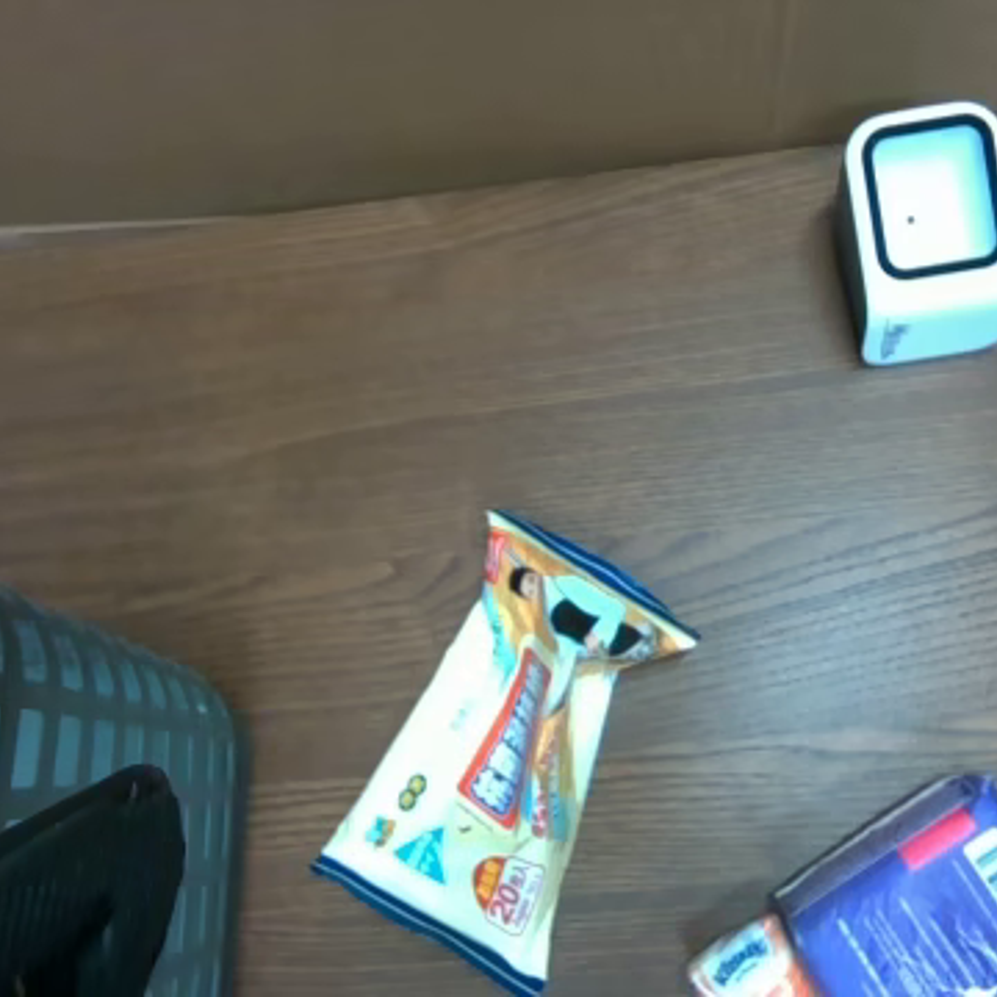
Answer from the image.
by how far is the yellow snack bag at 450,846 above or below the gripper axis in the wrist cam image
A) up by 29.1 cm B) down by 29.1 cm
B)

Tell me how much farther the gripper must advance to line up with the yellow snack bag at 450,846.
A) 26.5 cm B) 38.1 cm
A)

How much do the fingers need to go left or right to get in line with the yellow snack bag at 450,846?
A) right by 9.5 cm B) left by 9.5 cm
B)

